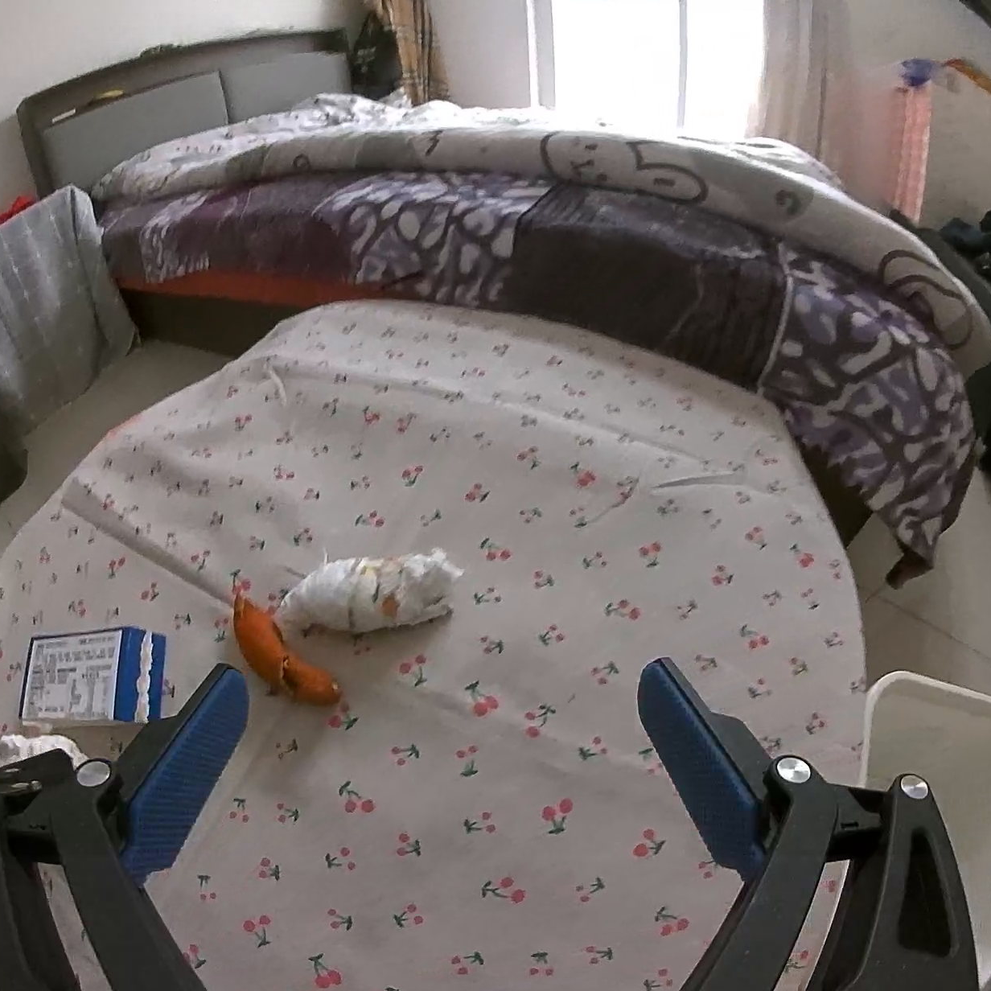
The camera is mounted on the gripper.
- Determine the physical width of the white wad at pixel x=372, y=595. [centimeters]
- about 3.7 cm
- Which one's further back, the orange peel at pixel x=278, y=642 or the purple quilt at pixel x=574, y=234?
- the purple quilt
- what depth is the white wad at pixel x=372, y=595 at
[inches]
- about 9.1 in
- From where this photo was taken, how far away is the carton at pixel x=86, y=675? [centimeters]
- about 21.9 cm
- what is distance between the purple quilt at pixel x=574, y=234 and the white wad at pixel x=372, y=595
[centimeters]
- about 39.3 cm
